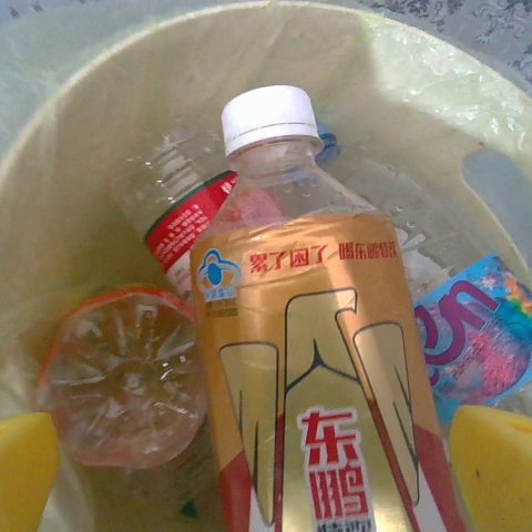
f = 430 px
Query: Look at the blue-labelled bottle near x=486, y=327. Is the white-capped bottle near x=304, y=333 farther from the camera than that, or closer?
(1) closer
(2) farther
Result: (1)
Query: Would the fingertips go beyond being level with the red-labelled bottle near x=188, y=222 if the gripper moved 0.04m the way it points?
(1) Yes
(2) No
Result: (2)
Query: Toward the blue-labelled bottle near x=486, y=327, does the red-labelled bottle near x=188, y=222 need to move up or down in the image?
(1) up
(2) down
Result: (2)
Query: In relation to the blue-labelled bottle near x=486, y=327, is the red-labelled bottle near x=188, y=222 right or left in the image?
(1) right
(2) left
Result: (2)
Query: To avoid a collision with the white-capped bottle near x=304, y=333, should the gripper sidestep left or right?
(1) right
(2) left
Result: (2)
